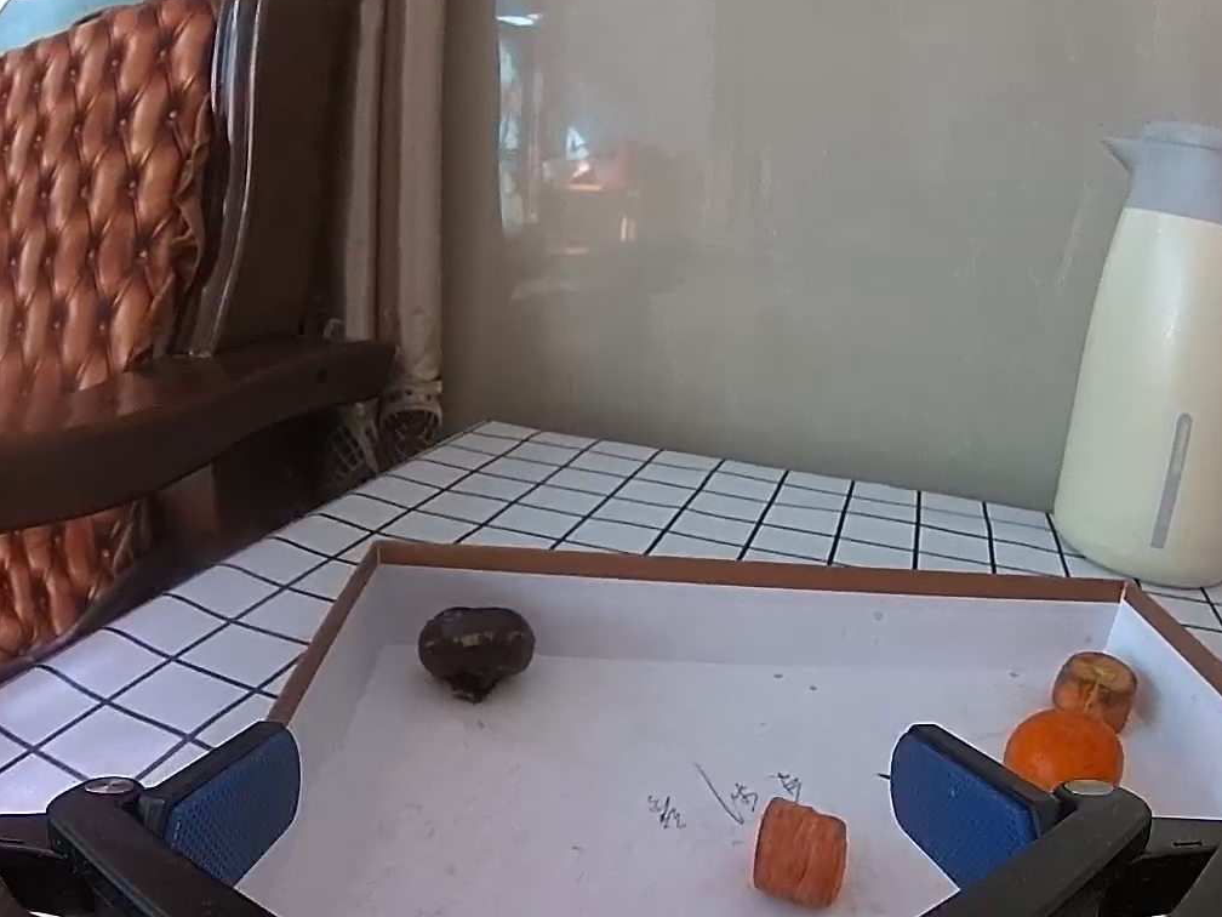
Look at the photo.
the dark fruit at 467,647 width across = 4 cm
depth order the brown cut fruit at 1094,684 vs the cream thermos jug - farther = The cream thermos jug
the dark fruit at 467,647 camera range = 32 cm
